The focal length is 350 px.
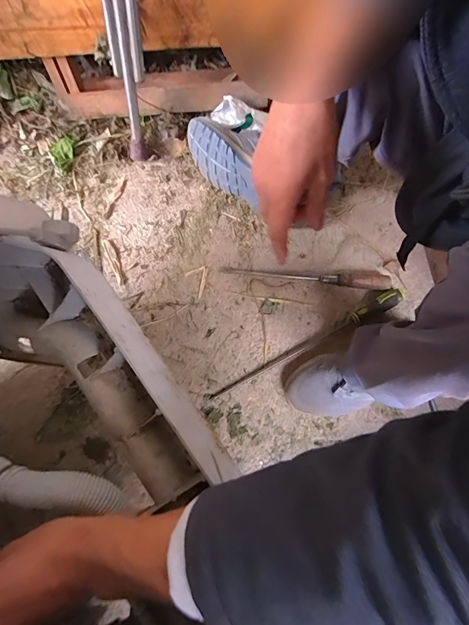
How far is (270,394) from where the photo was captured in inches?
24.83

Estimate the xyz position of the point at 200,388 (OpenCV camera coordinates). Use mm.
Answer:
(-61, 136, 630)

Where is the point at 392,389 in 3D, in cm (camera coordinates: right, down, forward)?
(18.1, 8.8, 40.5)

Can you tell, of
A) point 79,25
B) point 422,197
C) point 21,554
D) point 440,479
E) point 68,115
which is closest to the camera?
point 440,479

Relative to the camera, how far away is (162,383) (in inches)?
13.52

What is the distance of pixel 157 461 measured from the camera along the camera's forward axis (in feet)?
1.14

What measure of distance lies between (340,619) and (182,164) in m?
0.72

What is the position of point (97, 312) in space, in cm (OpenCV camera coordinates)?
(-13.1, 0.0, 33.7)

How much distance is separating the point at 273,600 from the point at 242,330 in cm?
47.7

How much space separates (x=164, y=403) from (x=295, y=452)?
35.8 cm

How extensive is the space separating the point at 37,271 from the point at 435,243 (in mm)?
485

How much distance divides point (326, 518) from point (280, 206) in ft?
0.87

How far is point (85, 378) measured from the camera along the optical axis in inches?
14.53

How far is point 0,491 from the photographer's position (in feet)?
1.19

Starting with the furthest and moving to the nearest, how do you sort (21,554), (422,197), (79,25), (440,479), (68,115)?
(68,115), (79,25), (422,197), (21,554), (440,479)

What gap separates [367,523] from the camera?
0.18m

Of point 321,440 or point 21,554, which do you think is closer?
point 21,554

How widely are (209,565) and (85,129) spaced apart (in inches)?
29.98

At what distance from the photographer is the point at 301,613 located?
181mm

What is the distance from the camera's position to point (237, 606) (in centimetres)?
20.0

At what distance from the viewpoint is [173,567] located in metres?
0.23

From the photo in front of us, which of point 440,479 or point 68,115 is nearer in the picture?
point 440,479

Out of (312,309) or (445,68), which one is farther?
(312,309)
